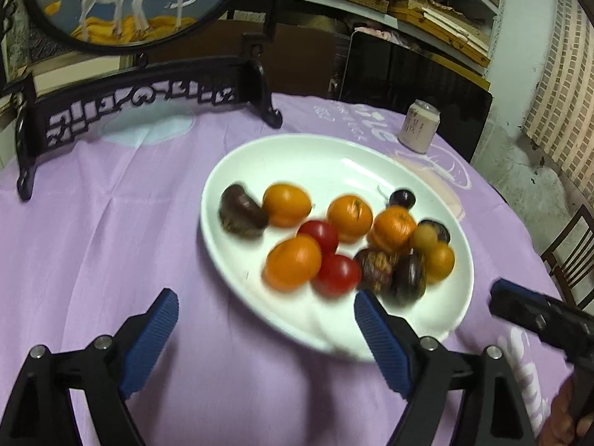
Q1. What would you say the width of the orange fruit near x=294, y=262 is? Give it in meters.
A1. The real-world width of the orange fruit near x=294, y=262 is close to 0.042 meters.

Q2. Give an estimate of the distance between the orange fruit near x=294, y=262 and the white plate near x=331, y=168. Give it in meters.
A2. Measured in 3D, the distance from the orange fruit near x=294, y=262 to the white plate near x=331, y=168 is 0.168 meters.

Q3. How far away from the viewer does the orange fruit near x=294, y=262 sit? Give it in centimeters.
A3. Measured from the camera, the orange fruit near x=294, y=262 is 15.5 centimeters away.

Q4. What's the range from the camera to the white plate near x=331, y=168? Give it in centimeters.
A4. Relative to the camera, the white plate near x=331, y=168 sits at a depth of 28.7 centimeters.

